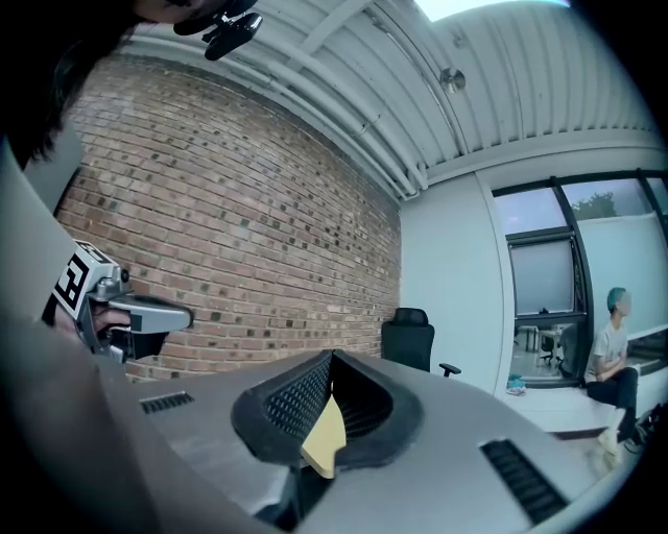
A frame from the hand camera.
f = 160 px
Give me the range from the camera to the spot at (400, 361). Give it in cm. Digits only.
126.5
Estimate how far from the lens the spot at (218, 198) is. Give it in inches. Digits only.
24.6
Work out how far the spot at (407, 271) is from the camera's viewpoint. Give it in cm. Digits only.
175.9
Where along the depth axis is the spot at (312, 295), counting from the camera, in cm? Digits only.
95.2
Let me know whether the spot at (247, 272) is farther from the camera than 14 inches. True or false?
True
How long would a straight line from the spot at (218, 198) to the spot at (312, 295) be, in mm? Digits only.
739
